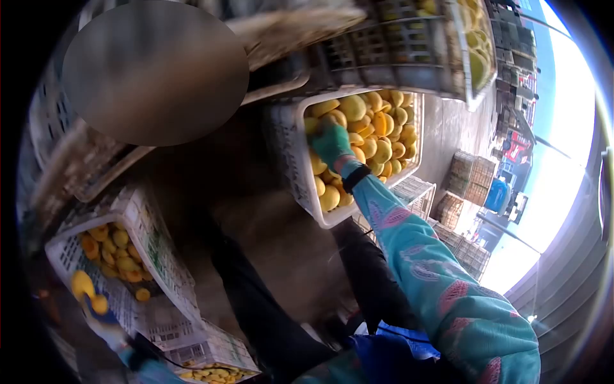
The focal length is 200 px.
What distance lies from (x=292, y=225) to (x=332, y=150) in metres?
0.542

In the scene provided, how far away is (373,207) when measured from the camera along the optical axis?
31.5 cm

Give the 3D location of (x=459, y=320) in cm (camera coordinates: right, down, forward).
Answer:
(13.8, 11.9, 12.2)

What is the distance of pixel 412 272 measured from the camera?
8.79 inches

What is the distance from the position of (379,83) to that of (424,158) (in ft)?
5.134

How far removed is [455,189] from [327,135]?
7.446 feet

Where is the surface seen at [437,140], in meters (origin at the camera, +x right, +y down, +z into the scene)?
(1.126, -0.524, 1.506)

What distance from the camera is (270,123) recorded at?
529mm

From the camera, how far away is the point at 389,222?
0.953 ft

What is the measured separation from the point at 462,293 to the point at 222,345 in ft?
3.596

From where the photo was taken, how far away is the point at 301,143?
15.64 inches

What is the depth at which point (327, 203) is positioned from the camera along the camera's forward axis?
532 mm

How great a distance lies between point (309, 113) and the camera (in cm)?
44.5

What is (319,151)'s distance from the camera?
0.398 m

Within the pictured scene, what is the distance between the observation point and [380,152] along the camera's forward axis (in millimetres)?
548

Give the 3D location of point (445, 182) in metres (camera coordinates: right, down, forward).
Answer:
(1.436, -0.162, 1.838)
